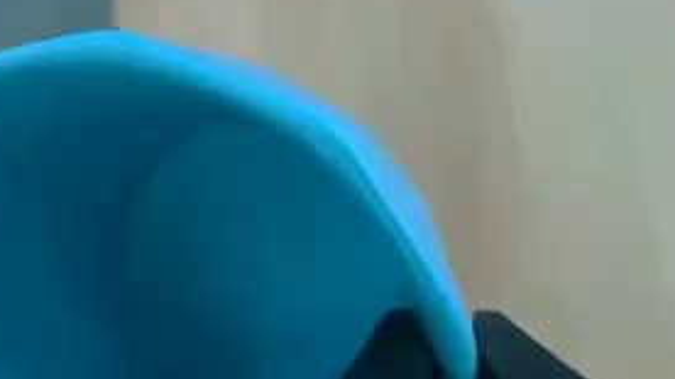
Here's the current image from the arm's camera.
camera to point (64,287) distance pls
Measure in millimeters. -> Roughly 144 millimeters
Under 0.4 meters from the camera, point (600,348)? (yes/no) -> Yes
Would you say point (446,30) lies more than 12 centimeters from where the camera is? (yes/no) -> Yes
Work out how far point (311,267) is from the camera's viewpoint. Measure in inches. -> Roughly 5.8 inches
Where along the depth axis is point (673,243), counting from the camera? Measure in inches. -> Roughly 8.3 inches
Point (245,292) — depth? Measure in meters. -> Roughly 0.153 meters
